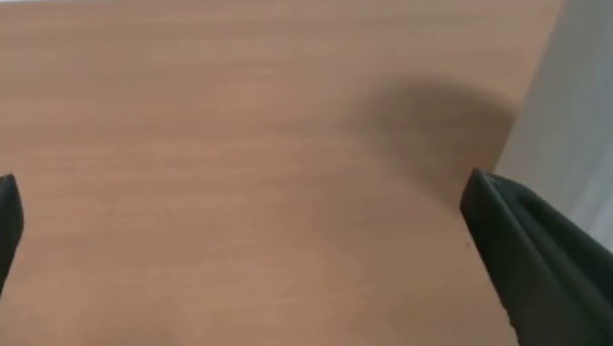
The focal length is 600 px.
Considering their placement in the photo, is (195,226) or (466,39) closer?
(195,226)

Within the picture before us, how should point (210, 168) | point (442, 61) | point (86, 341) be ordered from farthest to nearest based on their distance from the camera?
point (442, 61)
point (210, 168)
point (86, 341)

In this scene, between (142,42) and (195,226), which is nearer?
(195,226)

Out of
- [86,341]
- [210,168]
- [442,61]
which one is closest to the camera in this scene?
[86,341]

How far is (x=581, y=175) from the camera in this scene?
1.210ft

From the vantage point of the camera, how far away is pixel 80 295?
1.056 feet

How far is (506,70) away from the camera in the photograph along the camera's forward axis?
1.976ft

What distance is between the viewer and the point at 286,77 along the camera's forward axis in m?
0.542

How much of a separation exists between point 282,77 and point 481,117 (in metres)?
0.170

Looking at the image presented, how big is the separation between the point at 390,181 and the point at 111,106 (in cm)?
22.9

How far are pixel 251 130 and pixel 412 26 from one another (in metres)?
0.267

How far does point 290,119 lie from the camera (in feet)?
1.607

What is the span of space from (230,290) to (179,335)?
0.141 feet

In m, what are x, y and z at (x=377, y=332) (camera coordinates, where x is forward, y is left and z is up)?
(0.335, -0.038, -0.089)

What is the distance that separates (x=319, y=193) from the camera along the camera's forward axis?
16.53 inches

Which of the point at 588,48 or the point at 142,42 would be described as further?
the point at 142,42

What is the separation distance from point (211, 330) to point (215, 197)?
0.111 meters

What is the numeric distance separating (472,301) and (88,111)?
0.316 metres

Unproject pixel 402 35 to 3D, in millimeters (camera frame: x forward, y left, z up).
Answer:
(636, -93, 138)

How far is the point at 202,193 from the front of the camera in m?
0.404

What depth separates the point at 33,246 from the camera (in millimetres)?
344

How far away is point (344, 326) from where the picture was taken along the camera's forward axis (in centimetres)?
33.5

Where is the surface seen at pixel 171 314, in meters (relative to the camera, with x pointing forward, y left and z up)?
(0.322, 0.076, -0.079)
